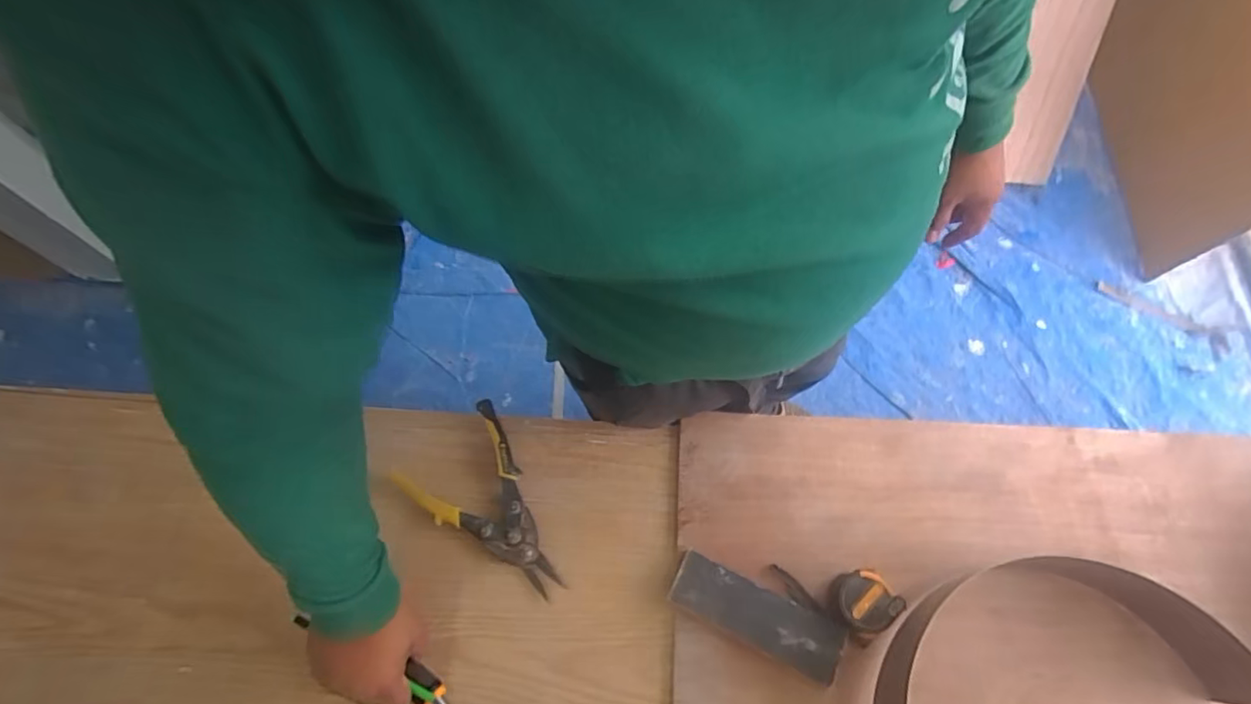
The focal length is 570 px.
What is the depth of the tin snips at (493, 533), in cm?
65.3
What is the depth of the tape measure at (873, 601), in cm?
58.5
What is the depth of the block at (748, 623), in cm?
59.3
